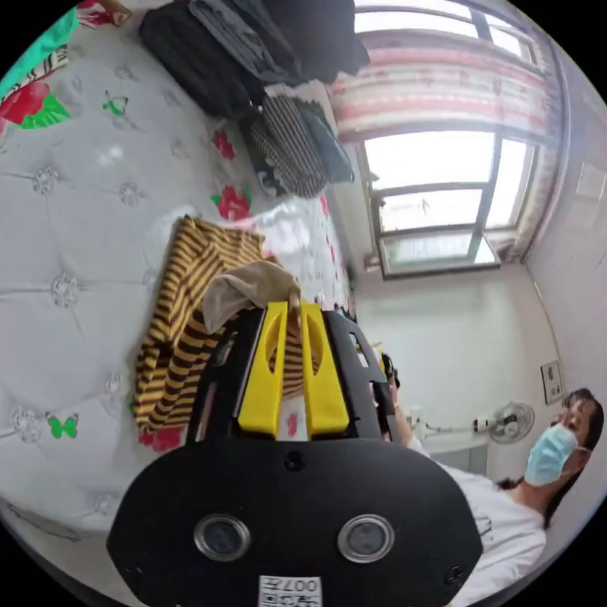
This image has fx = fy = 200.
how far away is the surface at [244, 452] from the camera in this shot Roughly 4.7 cm.
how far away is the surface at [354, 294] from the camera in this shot Roughly 268.2 cm.
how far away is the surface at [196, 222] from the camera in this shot Roughly 29.3 cm.
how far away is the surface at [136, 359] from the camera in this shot Roughly 19.0 cm.
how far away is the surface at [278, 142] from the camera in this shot Roughly 44.1 cm.
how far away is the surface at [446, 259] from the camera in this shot Roughly 207.6 cm.
